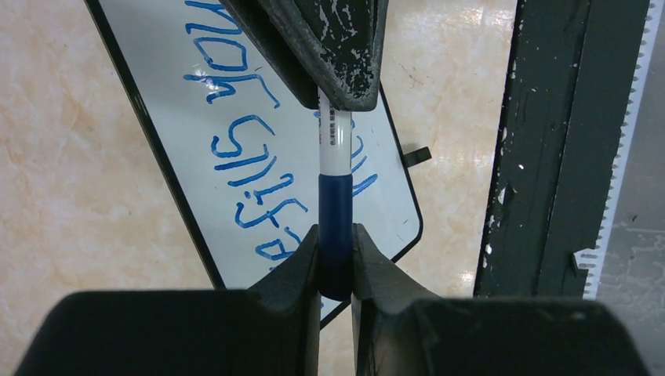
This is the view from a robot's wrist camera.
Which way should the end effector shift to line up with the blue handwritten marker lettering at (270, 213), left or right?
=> left
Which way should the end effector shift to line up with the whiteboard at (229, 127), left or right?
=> left
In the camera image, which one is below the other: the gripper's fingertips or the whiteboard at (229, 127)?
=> the gripper's fingertips
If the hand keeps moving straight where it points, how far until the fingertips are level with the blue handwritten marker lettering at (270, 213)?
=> about 55 mm
